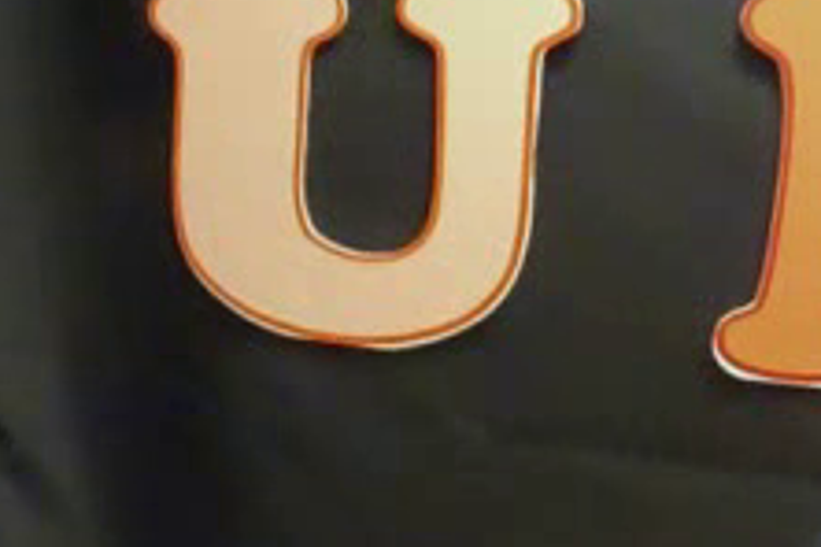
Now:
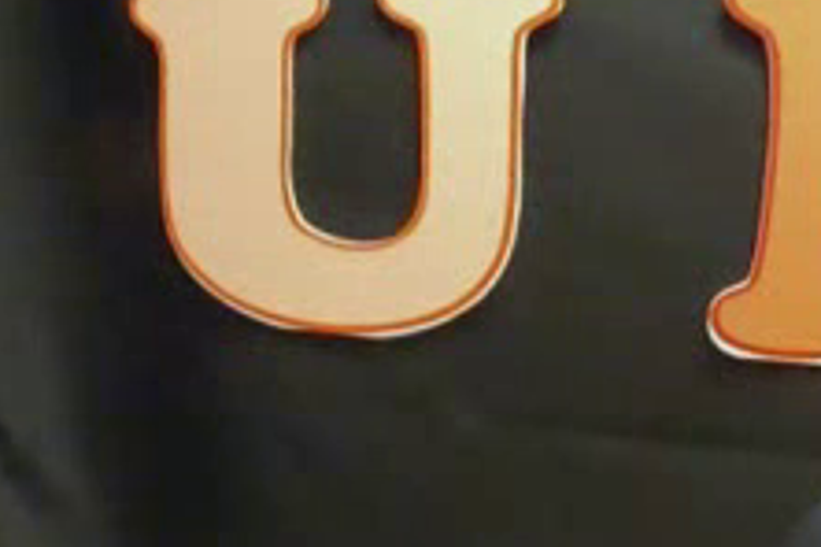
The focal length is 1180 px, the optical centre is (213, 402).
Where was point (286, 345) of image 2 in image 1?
[293, 354]
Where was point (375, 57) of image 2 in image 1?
[392, 70]
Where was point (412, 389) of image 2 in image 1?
[418, 401]
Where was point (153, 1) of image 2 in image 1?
[172, 7]
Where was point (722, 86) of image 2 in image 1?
[736, 110]
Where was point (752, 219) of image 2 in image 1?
[760, 242]
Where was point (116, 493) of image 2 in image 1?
[115, 496]
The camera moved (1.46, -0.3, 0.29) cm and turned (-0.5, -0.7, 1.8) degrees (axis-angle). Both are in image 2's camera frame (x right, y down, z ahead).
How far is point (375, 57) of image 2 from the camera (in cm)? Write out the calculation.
Match in image 1: (392, 70)
Lens distortion: too large to triangulate
Estimated depth ≈ 81.3 cm
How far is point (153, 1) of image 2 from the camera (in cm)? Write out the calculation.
Match in image 1: (172, 7)
Lens distortion: too large to triangulate
Estimated depth ≈ 86.7 cm
